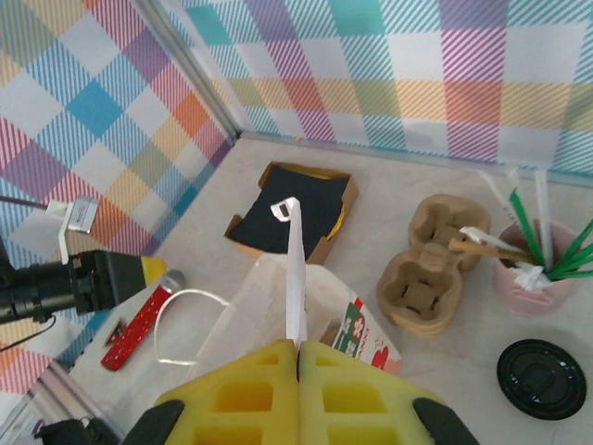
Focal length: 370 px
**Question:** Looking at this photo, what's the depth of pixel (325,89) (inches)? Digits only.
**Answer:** 29.8

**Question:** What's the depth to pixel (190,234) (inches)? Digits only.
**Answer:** 34.5

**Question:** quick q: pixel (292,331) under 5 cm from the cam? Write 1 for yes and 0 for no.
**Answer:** 0

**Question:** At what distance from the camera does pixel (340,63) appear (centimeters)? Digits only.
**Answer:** 68.2

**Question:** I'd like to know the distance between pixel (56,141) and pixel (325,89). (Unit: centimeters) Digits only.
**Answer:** 55.1

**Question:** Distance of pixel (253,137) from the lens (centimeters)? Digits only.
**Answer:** 102.6

